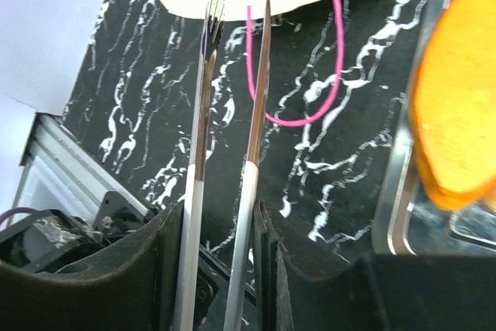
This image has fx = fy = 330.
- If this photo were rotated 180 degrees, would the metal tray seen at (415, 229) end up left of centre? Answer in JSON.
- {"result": "yes"}
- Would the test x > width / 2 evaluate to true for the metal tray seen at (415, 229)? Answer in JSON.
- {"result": "yes"}
